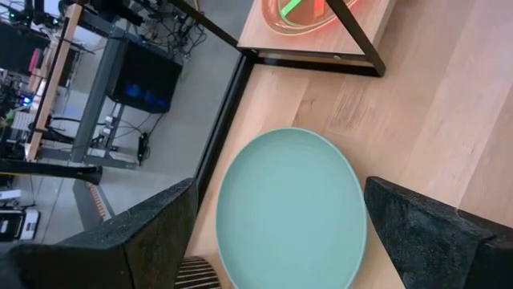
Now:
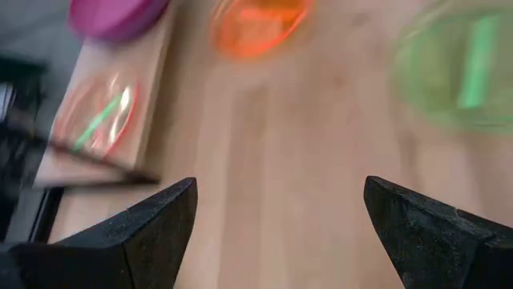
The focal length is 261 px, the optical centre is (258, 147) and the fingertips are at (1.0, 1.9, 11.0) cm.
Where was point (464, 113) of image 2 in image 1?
out of view
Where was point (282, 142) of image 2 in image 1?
out of view
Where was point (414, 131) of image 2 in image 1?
out of view
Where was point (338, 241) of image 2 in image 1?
out of view
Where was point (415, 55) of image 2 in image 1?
out of view
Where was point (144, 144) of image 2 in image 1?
[386, 19]
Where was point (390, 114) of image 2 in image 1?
out of view
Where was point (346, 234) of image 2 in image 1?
out of view
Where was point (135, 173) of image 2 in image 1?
[365, 54]
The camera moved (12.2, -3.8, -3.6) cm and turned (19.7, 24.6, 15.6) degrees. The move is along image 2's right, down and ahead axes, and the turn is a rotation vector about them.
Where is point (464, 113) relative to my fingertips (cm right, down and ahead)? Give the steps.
In image 1: out of view, so can't triangulate
Estimated depth ~ 23.3 cm
Right of the camera ~ 18.7 cm
Down from the camera ~ -3.1 cm
Offset = (right, down, depth) - fingertips = (18.7, -3.1, 23.3) - (1.0, 1.9, 11.0) = (17.7, -5.0, 12.3) cm
Would closing now pinch that exact spot? no
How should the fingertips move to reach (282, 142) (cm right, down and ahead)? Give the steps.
In image 1: out of view, so can't triangulate
Estimated depth ~ 29.5 cm
Right of the camera = (x - centre x) * depth / focal length = (282 - 258) * 29.5 / 261 = 2.7 cm
Down from the camera = (y - centre y) * depth / focal length = (142 - 147) * 29.5 / 261 = -0.6 cm
Offset = (right, down, depth) - fingertips = (2.7, -0.6, 29.5) - (1.0, 1.9, 11.0) = (1.7, -2.5, 18.5) cm
Would closing now pinch that exact spot? no
